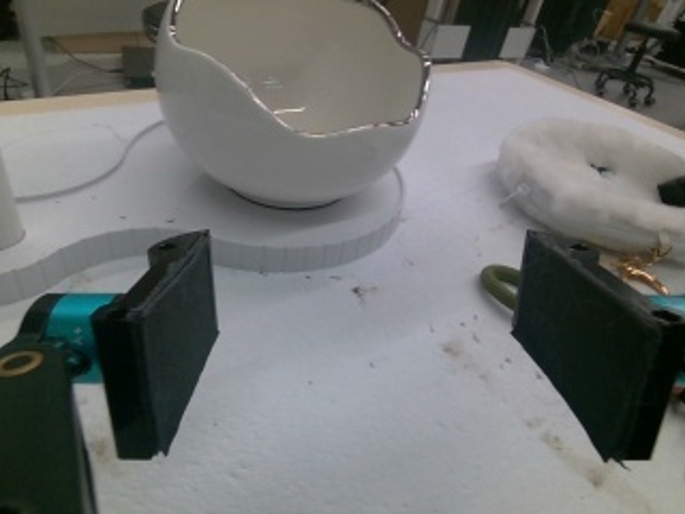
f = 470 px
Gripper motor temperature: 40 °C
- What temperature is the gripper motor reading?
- The gripper motor is reading 40 °C.
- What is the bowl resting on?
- The bowl is resting on a white platform with a curved edge.
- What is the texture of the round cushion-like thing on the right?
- Soft and fluffy
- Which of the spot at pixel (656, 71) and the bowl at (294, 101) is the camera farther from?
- The spot at pixel (656, 71).
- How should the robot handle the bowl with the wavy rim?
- Gently, as it may break
